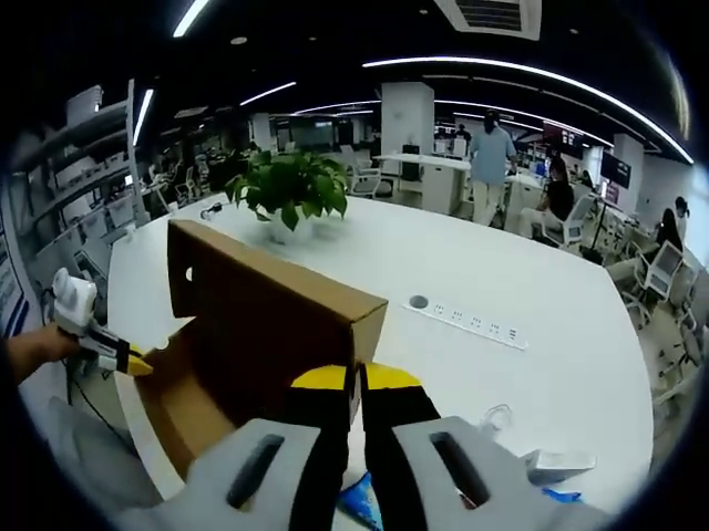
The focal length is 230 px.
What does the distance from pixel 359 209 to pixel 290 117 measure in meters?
5.94

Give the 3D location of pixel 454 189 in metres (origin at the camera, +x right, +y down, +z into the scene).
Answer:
(1.335, -0.966, 2.865)

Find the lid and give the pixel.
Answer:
[266, 321]

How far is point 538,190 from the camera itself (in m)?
2.03

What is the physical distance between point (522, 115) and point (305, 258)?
634.4 centimetres

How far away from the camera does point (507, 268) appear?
57.1 cm

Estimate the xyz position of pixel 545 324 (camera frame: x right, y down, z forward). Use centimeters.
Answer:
(41.5, 14.0, 37.3)

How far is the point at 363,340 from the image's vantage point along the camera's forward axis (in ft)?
0.38

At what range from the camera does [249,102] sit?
15.588 feet

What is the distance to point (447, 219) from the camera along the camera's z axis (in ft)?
2.90

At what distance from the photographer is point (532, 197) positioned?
2.11 m

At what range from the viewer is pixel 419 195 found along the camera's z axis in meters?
4.06

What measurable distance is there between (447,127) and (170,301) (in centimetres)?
645.8

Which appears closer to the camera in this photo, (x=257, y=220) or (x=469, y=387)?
(x=469, y=387)

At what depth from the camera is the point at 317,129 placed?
547.9cm

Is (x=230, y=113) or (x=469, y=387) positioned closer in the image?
(x=469, y=387)

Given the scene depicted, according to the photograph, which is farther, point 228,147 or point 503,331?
point 228,147

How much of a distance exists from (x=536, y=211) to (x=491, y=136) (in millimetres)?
934
